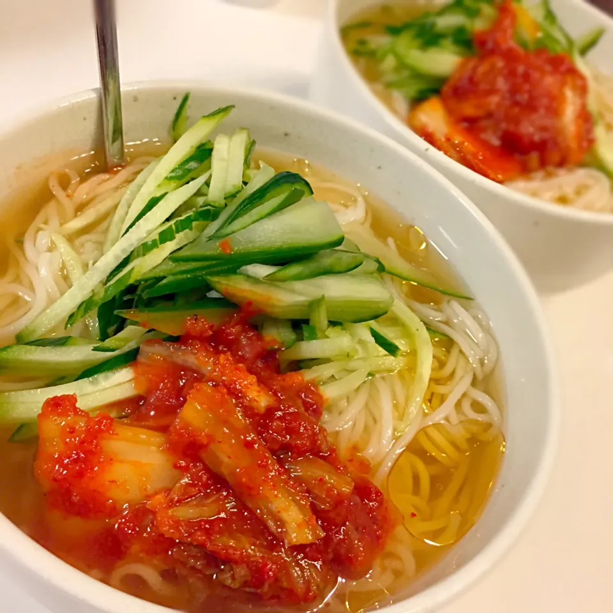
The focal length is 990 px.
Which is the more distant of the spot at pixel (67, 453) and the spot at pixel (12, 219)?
the spot at pixel (12, 219)
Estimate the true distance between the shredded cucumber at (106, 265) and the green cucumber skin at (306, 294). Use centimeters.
about 5.4cm
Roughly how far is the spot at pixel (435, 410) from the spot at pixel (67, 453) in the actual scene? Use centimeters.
about 10.7cm
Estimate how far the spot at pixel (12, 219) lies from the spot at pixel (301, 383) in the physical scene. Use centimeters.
about 10.0cm
